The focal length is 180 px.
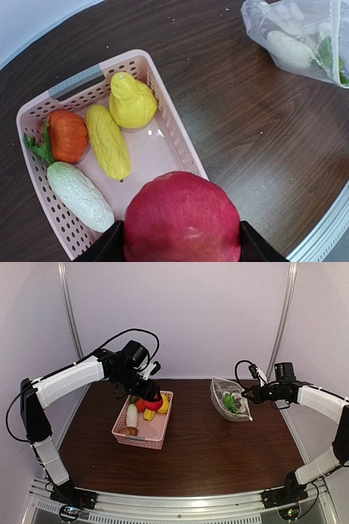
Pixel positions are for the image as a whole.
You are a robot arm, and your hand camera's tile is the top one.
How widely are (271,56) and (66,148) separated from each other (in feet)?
1.38

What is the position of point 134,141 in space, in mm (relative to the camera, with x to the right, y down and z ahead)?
(-70, 7, 284)

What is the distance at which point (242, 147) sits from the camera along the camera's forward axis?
0.31 m

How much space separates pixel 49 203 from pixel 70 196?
33 millimetres

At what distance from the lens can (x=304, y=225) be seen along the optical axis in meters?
0.31

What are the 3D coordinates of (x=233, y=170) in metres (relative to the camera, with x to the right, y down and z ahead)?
(0.095, 0.059, 0.303)

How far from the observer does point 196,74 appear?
314 mm

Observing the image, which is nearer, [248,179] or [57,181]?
[57,181]

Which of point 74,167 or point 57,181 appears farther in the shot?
point 74,167

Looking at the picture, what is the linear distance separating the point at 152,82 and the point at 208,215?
0.674 feet

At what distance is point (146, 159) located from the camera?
0.928 feet

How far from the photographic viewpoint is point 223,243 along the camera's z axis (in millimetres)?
74

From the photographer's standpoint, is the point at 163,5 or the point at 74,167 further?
the point at 163,5

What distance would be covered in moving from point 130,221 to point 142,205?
1.0 centimetres

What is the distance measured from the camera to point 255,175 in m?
0.31

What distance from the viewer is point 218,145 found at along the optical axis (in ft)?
1.00

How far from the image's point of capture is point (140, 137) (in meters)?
0.28
